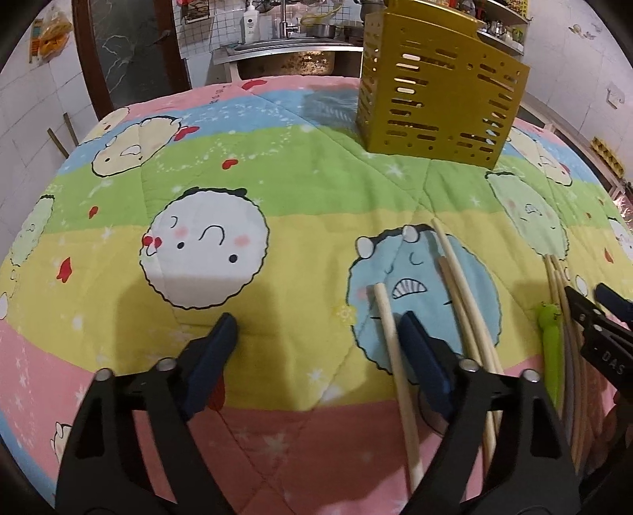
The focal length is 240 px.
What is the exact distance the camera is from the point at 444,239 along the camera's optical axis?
0.14 metres

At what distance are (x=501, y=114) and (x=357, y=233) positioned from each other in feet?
0.64

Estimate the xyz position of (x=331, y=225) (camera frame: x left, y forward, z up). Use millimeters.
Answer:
(-9, 151, 17)

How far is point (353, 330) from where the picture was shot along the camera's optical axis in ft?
0.37

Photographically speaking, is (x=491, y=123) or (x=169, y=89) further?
(x=169, y=89)

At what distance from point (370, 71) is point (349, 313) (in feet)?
0.64

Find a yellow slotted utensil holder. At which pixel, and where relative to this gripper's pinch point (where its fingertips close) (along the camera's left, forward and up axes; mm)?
(439, 99), offset (-103, 26, 162)

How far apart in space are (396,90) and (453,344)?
0.18 meters

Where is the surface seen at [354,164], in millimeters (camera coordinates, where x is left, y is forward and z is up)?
(-30, 187, 71)

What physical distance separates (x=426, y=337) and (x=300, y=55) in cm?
108.5

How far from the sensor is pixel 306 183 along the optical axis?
17.3 cm

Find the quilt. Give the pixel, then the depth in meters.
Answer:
[277, 190], 0.169 meters

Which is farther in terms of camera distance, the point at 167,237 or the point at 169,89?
the point at 169,89

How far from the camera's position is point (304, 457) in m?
0.08

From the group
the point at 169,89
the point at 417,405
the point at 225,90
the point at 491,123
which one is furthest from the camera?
the point at 169,89

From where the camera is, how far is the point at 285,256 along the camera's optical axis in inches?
5.42

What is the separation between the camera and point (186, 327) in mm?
111

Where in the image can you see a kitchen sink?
(289, 44)

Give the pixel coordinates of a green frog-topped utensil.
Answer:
[550,337]

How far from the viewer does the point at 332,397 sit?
9.5cm

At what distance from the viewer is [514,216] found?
0.16 m
